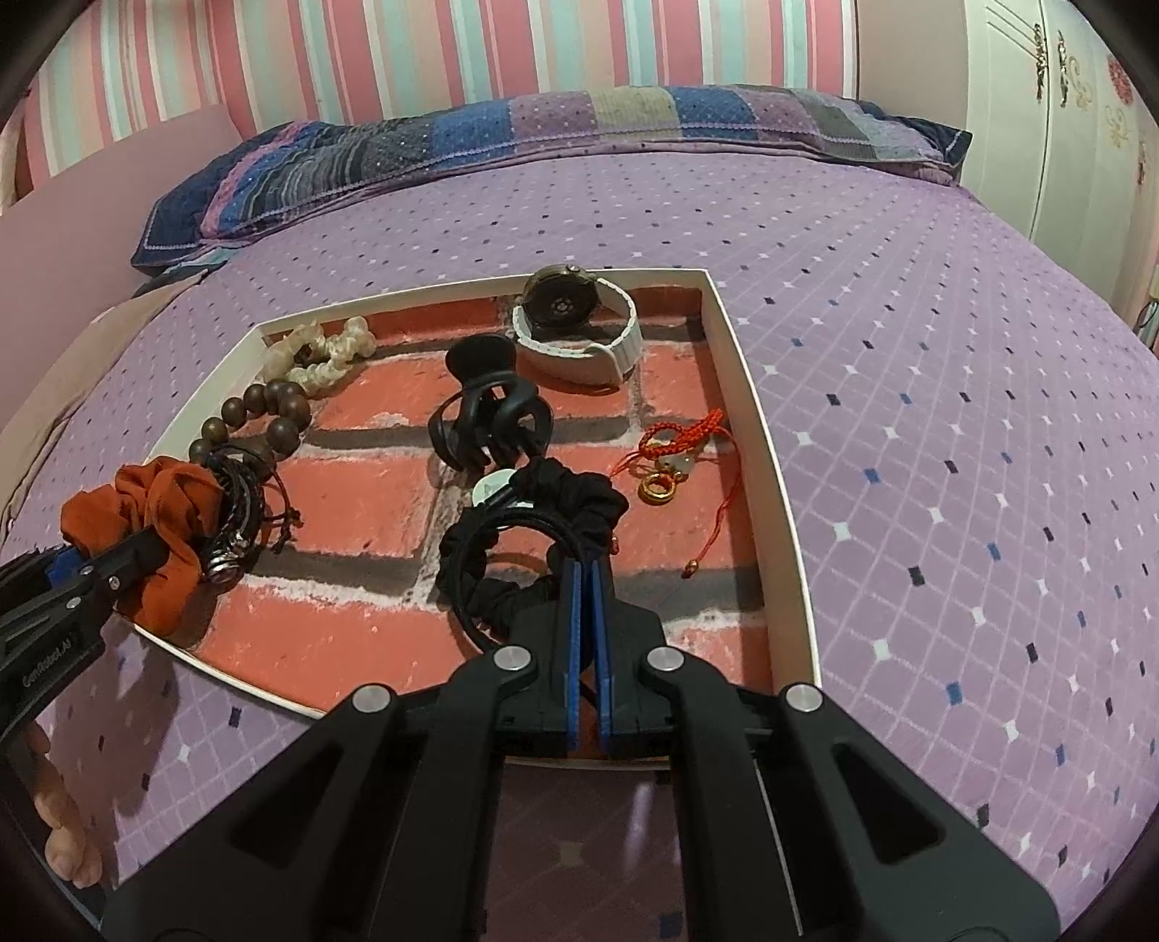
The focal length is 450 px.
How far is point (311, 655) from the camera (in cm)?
13.5
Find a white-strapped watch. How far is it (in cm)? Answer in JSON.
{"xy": [561, 296], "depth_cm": 23.6}
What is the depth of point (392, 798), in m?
0.053
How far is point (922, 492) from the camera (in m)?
0.159
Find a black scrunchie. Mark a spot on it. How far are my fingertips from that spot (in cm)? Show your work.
Where the fingertips would meet: at (582, 584), depth: about 12.9 cm
Black scrunchie: at (577, 508), depth: about 15.3 cm
Forward = object depth - fingertip depth = 15.3 - 12.9 = 2.4 cm
Right of the fingertips: about -0.1 cm
Down from the fingertips: about -2.0 cm
Distance = sqrt(forward^2 + right^2 + down^2) = sqrt(2.4^2 + (-0.1)^2 + (-2.0)^2) = 3.1 cm
